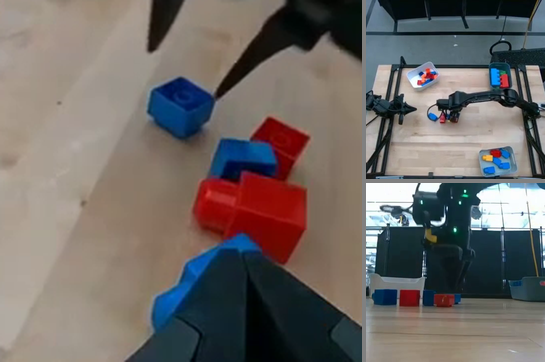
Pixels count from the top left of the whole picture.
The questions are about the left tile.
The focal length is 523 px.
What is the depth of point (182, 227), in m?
0.29
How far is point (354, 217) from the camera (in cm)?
33.0
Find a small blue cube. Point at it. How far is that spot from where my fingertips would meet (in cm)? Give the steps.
Where the fingertips would meet: pixel (237, 282), depth ≈ 11.0 cm
Small blue cube: pixel (181, 105), depth ≈ 33.2 cm
Forward = object depth - fingertip depth = 33.2 - 11.0 = 22.2 cm
Right of the fingertips ≈ -1.5 cm
Down from the fingertips ≈ -7.3 cm
Straight-line distance = sqrt(forward^2 + right^2 + down^2) = sqrt(22.2^2 + (-1.5)^2 + (-7.3)^2) = 23.4 cm
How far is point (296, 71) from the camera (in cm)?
45.1
